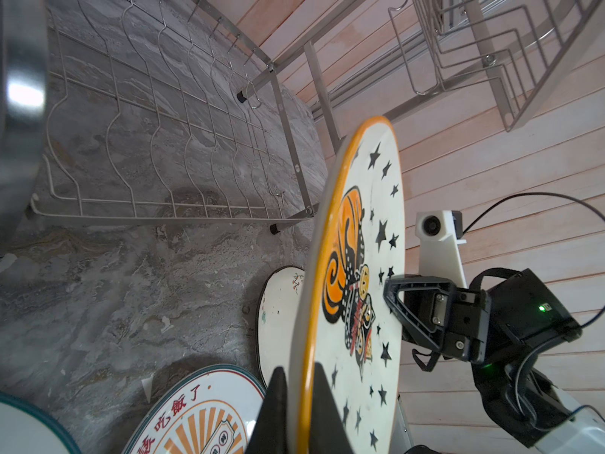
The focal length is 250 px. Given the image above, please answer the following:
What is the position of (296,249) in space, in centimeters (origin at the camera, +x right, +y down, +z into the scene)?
(-1.1, 3.9, 46.2)

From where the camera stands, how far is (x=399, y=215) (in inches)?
7.88

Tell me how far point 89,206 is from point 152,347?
12.5 cm

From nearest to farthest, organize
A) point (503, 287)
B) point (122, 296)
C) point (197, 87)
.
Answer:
1. point (122, 296)
2. point (503, 287)
3. point (197, 87)

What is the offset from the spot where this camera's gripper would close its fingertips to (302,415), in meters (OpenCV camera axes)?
(0.000, -0.011, -0.035)

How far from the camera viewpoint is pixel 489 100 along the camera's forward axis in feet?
1.932

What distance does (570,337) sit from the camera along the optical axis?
0.255 metres

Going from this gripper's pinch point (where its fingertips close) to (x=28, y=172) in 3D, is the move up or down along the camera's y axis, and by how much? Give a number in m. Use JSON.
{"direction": "up", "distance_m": 0.072}

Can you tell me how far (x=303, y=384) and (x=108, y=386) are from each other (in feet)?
0.686

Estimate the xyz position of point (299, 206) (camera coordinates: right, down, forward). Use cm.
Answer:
(-0.7, -3.7, 51.0)

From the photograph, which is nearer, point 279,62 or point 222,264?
point 222,264

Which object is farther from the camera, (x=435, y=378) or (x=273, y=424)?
(x=435, y=378)

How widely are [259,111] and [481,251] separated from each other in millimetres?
573

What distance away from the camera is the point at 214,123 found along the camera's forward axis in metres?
0.369

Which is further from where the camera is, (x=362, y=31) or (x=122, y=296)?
(x=362, y=31)

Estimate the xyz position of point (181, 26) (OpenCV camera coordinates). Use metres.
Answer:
(-0.174, -0.269, 0.370)

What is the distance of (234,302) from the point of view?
31.1 centimetres

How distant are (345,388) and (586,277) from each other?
679mm

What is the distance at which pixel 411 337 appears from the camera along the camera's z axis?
0.793 feet

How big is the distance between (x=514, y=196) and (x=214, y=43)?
663 mm

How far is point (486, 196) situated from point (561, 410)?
16.85 inches

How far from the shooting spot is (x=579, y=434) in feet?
0.869

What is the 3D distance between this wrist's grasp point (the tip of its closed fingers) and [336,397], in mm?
30

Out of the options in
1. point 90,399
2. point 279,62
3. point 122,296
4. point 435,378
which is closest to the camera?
point 90,399

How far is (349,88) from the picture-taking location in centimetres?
70.0

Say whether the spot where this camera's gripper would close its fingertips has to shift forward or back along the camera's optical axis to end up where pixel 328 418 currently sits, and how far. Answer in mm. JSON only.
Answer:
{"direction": "back", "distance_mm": 33}

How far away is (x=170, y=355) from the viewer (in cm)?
23.2
